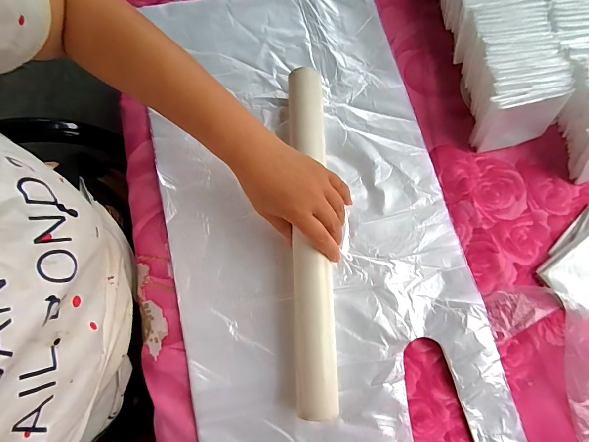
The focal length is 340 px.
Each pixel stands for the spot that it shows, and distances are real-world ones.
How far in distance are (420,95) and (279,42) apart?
0.625 feet

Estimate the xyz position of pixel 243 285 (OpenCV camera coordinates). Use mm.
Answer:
(-55, 69, 362)

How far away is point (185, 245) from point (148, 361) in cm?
12.4

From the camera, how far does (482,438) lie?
327 mm

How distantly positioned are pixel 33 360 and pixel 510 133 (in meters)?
0.486

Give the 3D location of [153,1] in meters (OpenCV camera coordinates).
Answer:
(-0.189, -0.293, 0.452)

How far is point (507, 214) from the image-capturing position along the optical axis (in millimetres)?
382

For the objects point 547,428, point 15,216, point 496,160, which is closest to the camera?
point 15,216

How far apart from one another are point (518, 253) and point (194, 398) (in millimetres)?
374

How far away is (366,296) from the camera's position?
1.171ft

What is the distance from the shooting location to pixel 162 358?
0.350m

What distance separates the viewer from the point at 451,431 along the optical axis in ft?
1.094

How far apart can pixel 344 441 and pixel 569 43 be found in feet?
1.607

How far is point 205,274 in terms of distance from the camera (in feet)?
1.195

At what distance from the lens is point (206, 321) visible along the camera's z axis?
0.353 m

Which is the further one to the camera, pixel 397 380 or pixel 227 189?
pixel 227 189

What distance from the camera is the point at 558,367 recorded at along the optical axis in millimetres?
344

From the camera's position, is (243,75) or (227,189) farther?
(243,75)

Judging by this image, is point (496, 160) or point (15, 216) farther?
point (496, 160)

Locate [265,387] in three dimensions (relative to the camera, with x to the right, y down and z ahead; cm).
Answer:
(-2.9, 16.6, 33.6)

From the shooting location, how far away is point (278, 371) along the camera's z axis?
33.9 centimetres

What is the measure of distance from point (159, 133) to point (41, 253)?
8.62 inches

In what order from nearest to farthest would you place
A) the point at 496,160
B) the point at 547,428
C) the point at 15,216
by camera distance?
the point at 15,216, the point at 547,428, the point at 496,160
